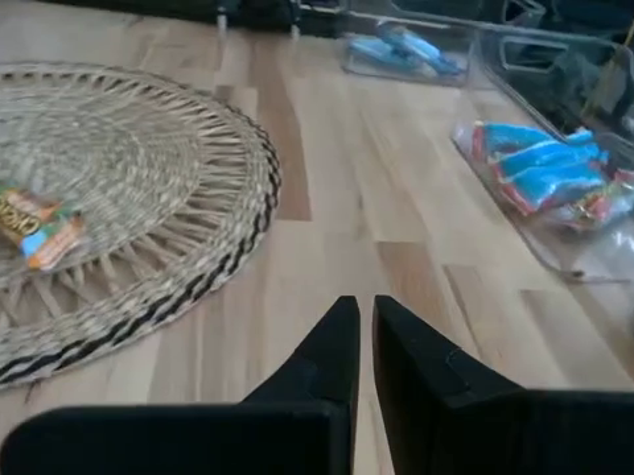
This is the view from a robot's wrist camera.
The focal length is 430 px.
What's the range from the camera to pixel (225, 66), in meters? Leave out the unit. 0.519
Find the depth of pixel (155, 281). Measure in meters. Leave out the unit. 0.246
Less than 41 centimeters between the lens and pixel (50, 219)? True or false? True.
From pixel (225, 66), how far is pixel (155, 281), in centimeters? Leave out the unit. 35.9
